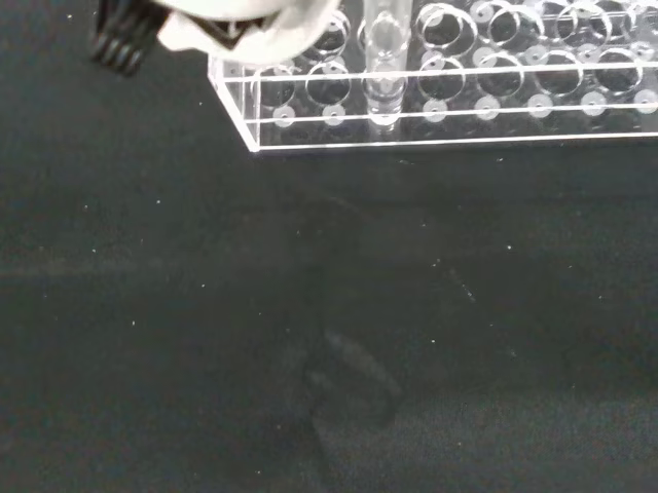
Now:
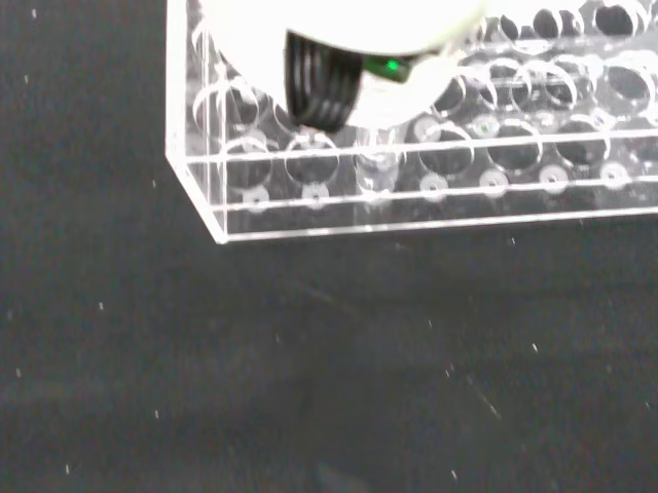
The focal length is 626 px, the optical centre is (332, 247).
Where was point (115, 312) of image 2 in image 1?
[170, 206]
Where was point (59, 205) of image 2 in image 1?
[124, 118]
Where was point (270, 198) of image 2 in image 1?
[296, 115]
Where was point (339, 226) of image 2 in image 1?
[354, 142]
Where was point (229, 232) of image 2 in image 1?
[261, 143]
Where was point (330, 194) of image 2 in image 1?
[346, 113]
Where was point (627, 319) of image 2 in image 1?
[591, 227]
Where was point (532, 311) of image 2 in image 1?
[510, 218]
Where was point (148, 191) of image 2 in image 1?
[196, 108]
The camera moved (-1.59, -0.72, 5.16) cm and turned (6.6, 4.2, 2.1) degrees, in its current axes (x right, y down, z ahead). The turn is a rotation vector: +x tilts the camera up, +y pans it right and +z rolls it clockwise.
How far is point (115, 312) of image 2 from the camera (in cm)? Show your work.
Same point in image 1: (170, 206)
Lens distortion: small
Corrected for the turn = (170, 206) rotated by (-6.6, -4.2, -2.1) degrees = (120, 285)
Shift in y = 285 − 312 = -27 px
Pixels from centre = 285 − 247 = 38 px
Depth = (focal length × move down − pixels from centre × move ahead) / shift = (626 × (-0.72) − 38 × 5.16) / (-27) = (-450.72 − 196.08) / (-27) = -646.8 / (-27) = 24.0 cm
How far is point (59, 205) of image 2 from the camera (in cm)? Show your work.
Same point in image 1: (124, 118)
Lens distortion: small
Corrected for the turn = (124, 118) rotated by (-6.6, -4.2, -2.1) degrees = (72, 198)
Shift in x = 72 − 59 = 13 px
Pixels from centre = 72 − 332 = -260 px
Depth = (focal length × move right − pixels from centre × move ahead) / shift = (626 × (-1.59) − (-260) × 5.16) / 13 = (-995.34 − (-1341.6)) / 13 = 346.26 / 13 = 26.6 cm
